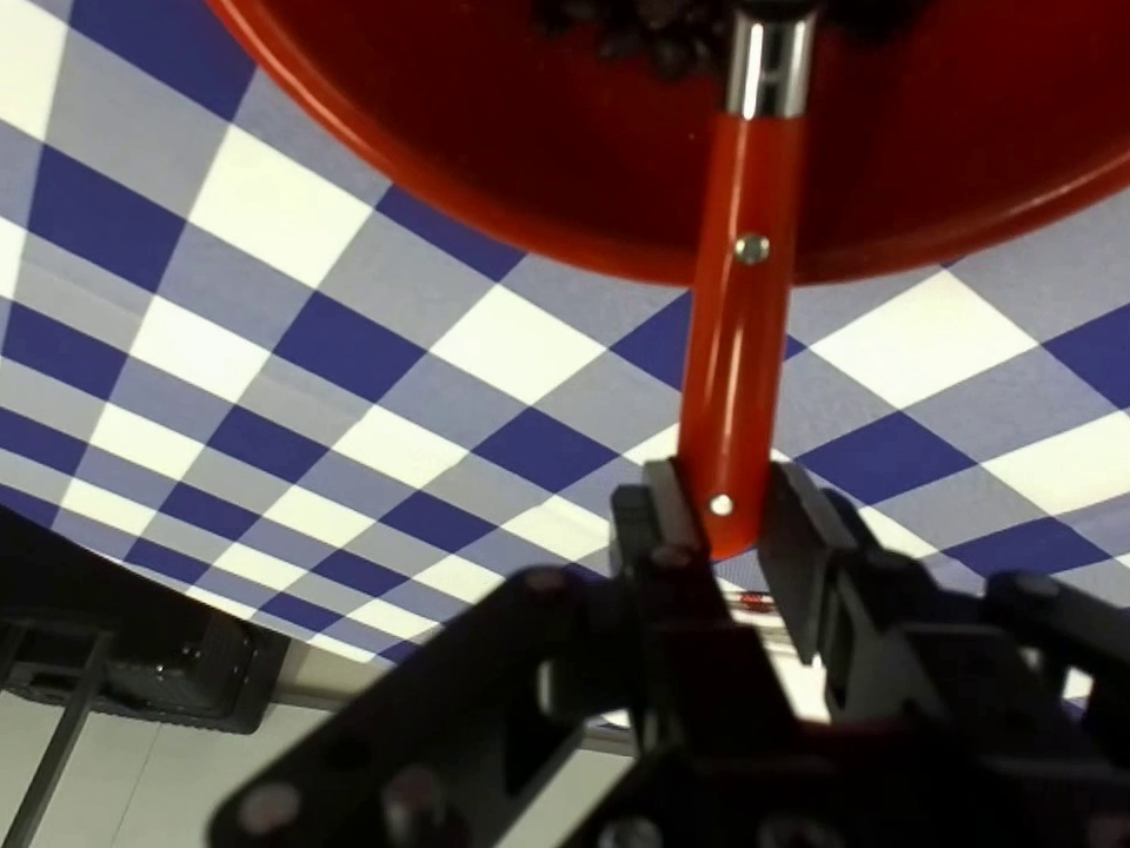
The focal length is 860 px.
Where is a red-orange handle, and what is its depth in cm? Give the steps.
Pixel: (743, 275)
Edge pixels: (689, 329), (784, 340)
Size in the image = √((784 - 689)² + (340 - 329)²) = 96 px
True size ≈ 1.6 cm
Depth = focal length × true size / size in the image = 860 × 1.6 / 96 = 14.3 cm
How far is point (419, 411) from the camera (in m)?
0.307
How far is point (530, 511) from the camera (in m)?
0.353
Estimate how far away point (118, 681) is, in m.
1.122
